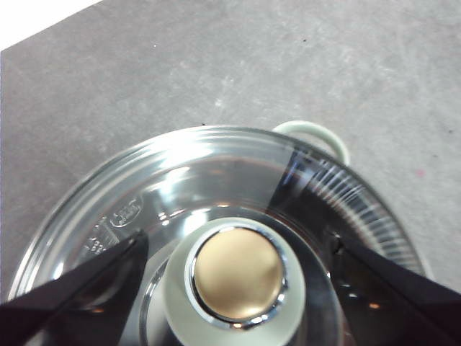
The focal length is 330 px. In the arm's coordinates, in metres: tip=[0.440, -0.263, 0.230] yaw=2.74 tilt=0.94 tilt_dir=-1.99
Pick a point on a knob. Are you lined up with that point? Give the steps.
Knob: pixel (238, 272)
Where the gripper would land if lowered straight down: (234, 250)
Error right in the picture ≈ 0.001 m
Error up in the picture ≈ -0.009 m
Picture right, in the arm's axes = (cos(yaw), sin(yaw)) = (cos(2.74), sin(2.74)) = (-0.920, 0.391)
Picture up, in the arm's axes = (-sin(yaw), cos(yaw)) = (-0.391, -0.920)
Move = error right × picture right + error up × picture up = 0.001 × (-0.920, 0.391) + (-0.009) × (-0.391, -0.920) = (0.003, 0.009) m
Target = tip + move = (0.440, -0.263) + (0.003, 0.009) = (0.443, -0.254) m
Length of the move = √(0.003² + 0.009²) = 0.009 m
Lined up (within 0.02 m)? 0.009 < 0.02, so yes
